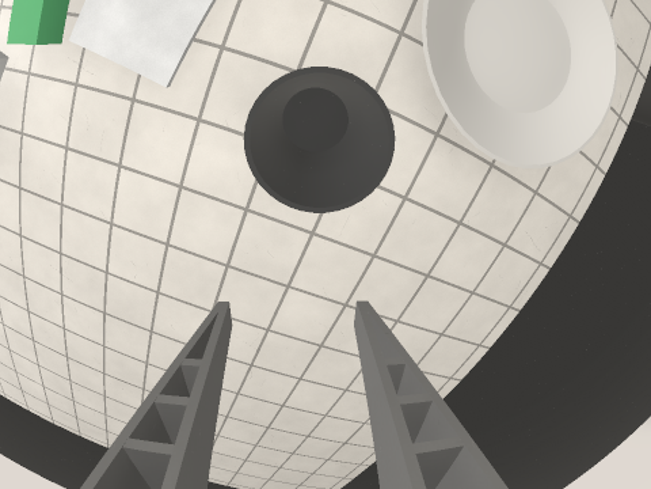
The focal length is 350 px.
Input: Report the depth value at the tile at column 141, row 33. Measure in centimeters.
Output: 19 centimeters.
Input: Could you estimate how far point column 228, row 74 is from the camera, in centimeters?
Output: 21 centimeters.
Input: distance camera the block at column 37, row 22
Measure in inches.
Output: 6 inches.
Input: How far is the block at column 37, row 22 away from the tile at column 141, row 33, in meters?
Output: 0.08 meters.
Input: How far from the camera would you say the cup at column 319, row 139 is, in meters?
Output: 0.24 meters.
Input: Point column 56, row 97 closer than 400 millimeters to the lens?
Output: Yes.
